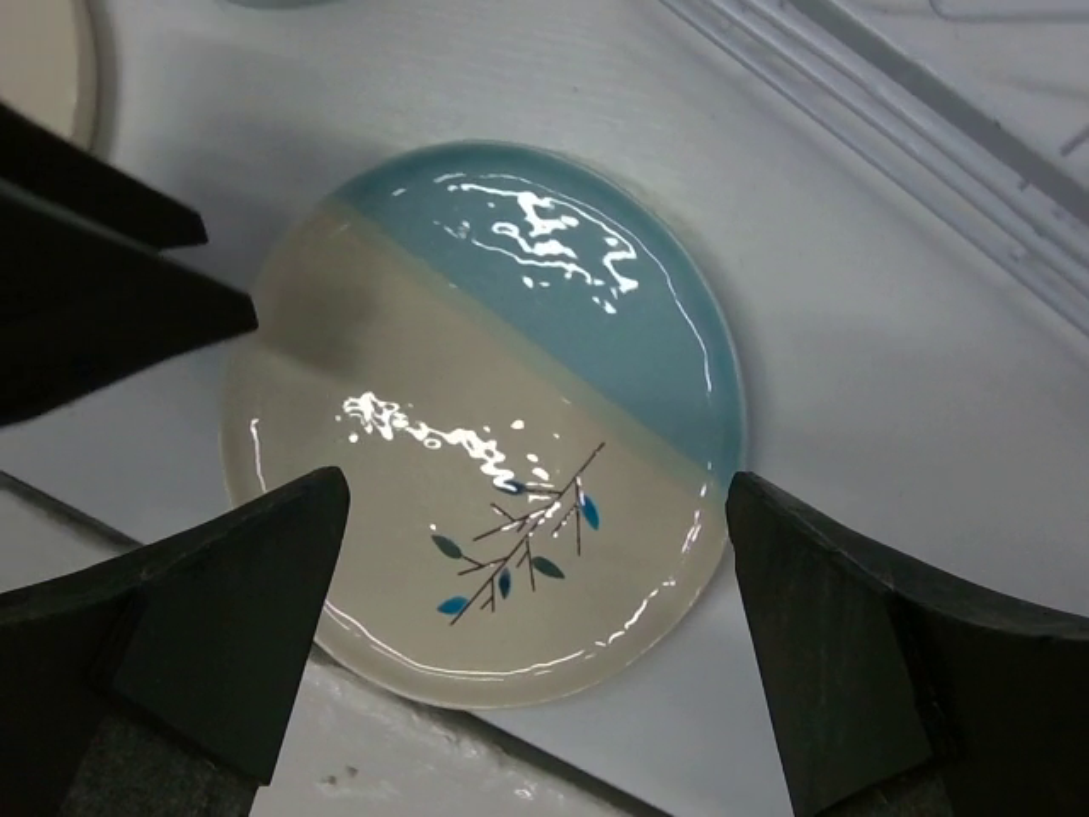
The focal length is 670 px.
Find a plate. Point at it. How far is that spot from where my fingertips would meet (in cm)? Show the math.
Where the fingertips would meet: pixel (534, 488), depth ≈ 14.9 cm
Plate: pixel (489, 339), depth ≈ 25.4 cm
Forward = object depth - fingertip depth = 25.4 - 14.9 = 10.5 cm
Right of the fingertips ≈ -2.1 cm
Down from the fingertips ≈ -4.3 cm
Straight-line distance = sqrt(forward^2 + right^2 + down^2) = sqrt(10.5^2 + (-2.1)^2 + (-4.3)^2) = 11.5 cm
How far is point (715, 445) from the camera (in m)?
0.23
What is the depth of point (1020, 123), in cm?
20.6
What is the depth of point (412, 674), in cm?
26.5
